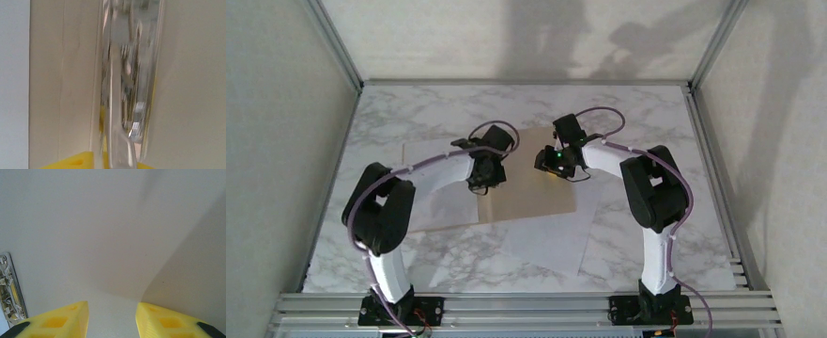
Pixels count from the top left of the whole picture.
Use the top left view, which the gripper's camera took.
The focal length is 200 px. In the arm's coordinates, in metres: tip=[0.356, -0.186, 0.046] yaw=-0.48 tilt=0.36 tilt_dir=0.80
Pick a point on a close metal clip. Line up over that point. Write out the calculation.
Close metal clip: pixel (130, 80)
Going straight down, the gripper lands at: (94, 138)
Gap right in the picture ≈ 0.021 m
Gap up in the picture ≈ 0.037 m
Picture right, in the arm's axes = (cos(yaw), sin(yaw)) = (cos(-0.48), sin(-0.48)) = (0.887, -0.462)
Picture up, in the arm's axes = (-sin(yaw), cos(yaw)) = (0.462, 0.887)
Move = gap right × picture right + gap up × picture up = 0.021 × (0.887, -0.462) + 0.037 × (0.462, 0.887) = (0.036, 0.023) m
Target = tip + move = (0.356, -0.186) + (0.036, 0.023) = (0.392, -0.163) m
Distance to move = √(0.036² + 0.023²) = 0.043 m
Lined up before moving (within 0.02 m)? 0.043 ≥ 0.02, so no
